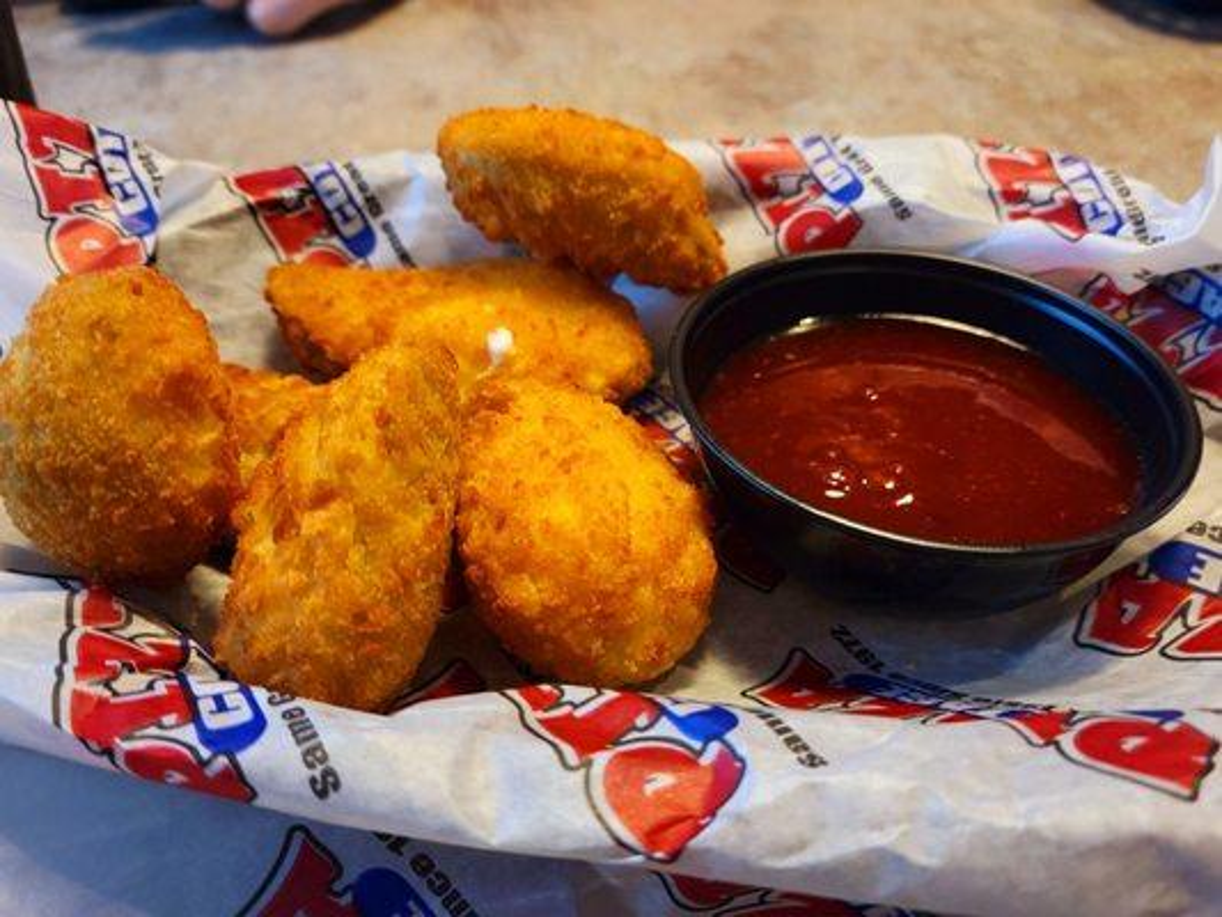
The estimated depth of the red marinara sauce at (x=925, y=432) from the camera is 26.6 cm.
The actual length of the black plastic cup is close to 7.6 cm.
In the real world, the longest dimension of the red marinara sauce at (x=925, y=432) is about 6.0 cm.
